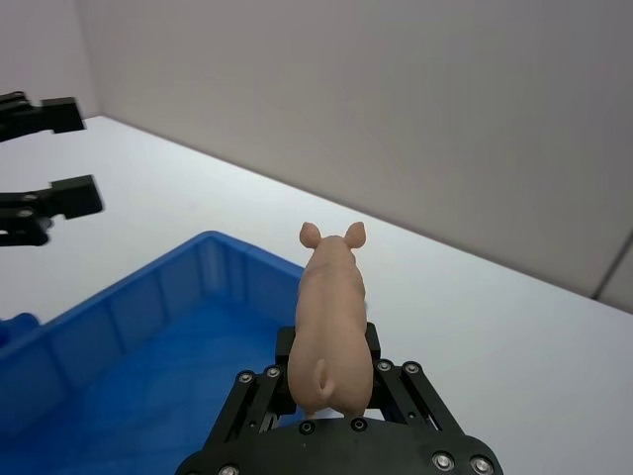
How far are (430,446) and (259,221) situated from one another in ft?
1.467

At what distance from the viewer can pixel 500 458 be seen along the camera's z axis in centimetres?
28.4

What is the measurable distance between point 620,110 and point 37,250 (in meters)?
0.627

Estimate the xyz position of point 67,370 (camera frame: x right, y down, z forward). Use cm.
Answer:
(-18.4, 9.9, 28.7)

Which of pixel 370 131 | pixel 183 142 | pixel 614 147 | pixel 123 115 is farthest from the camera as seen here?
pixel 123 115

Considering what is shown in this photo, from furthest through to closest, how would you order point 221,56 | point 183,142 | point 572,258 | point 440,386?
point 183,142 → point 221,56 → point 572,258 → point 440,386

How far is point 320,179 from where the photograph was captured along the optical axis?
59.2 centimetres

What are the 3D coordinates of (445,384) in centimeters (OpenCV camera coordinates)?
(11.3, 12.6, 33.4)

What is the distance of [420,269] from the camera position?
1.524ft

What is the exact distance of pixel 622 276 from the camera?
0.414m

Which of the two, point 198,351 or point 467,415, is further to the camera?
point 198,351

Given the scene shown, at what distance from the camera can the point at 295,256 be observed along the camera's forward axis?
0.471m

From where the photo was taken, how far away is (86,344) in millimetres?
294

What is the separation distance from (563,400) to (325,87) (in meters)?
0.438

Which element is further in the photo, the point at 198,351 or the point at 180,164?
the point at 180,164

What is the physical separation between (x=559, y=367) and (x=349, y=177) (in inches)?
13.40

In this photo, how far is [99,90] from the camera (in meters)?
0.818

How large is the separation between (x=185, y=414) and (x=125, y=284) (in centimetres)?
11.2

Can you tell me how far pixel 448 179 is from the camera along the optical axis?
48.0cm

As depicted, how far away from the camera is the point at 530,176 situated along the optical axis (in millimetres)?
425

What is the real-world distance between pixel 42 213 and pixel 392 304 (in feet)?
1.066

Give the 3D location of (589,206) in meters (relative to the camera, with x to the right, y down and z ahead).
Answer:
(0.288, -0.033, 0.404)
